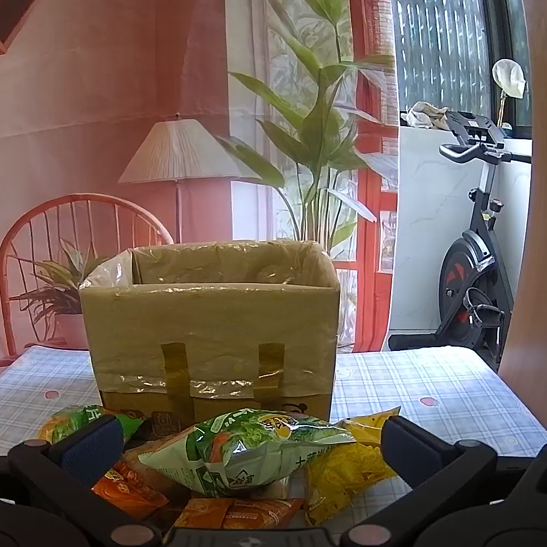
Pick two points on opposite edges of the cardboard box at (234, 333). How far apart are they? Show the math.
True size ≈ 29.3 cm
Opposite edges: (89, 347), (337, 324)
Size in pixels = √((337 - 89)² + (347 - 324)²) = 249 px
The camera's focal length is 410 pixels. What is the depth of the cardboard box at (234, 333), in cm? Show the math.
Depth = focal length · true size / size in pixels = 410 · 29.3 / 249 = 48.2 cm
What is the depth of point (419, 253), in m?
1.754
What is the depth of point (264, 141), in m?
0.756
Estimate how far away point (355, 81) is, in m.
0.733
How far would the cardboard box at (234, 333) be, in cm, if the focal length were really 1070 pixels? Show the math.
Depth = focal length · true size / size in pixels = 1070 · 29.3 / 249 = 125.9 cm
